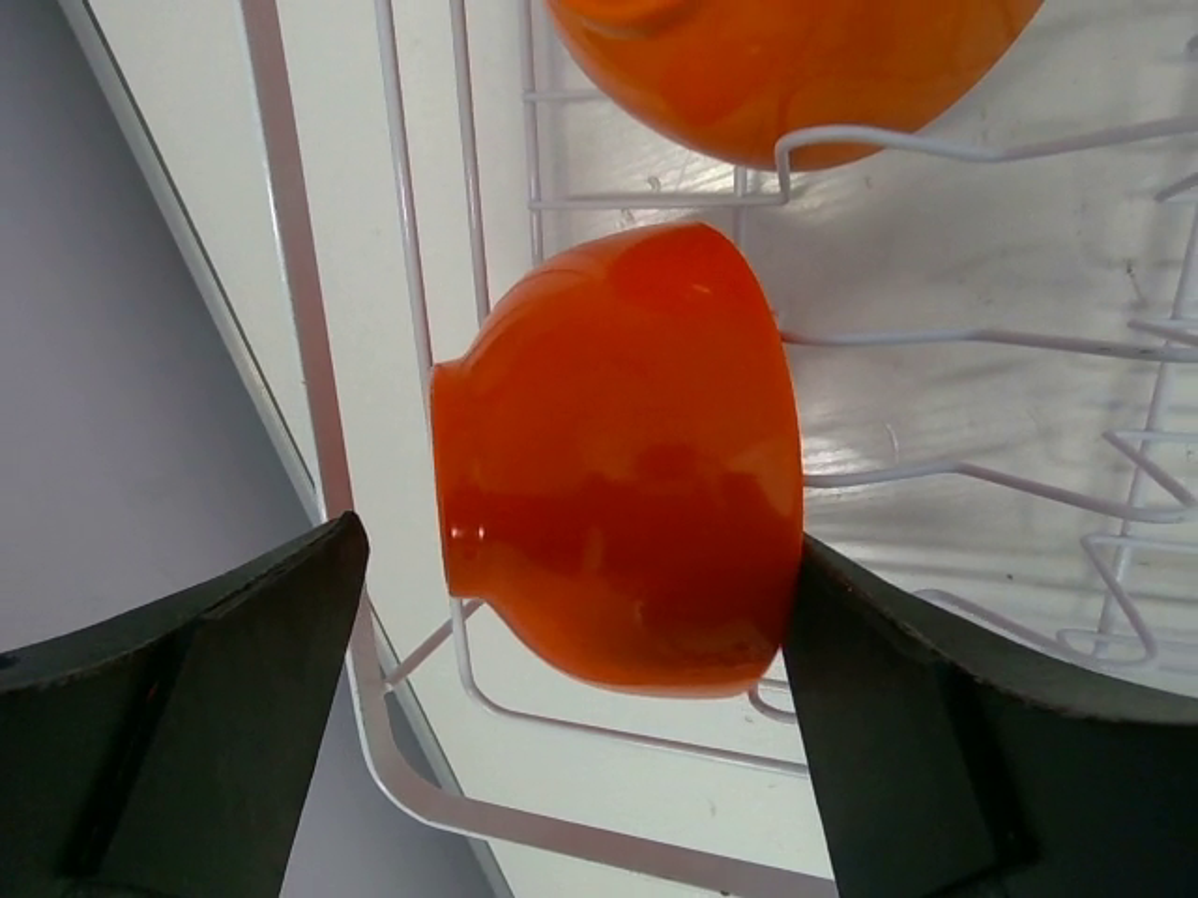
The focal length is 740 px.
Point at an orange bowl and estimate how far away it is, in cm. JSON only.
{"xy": [618, 420], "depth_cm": 11.9}
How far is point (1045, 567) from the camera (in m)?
0.23
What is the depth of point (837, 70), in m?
0.13
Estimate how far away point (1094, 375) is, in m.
0.21
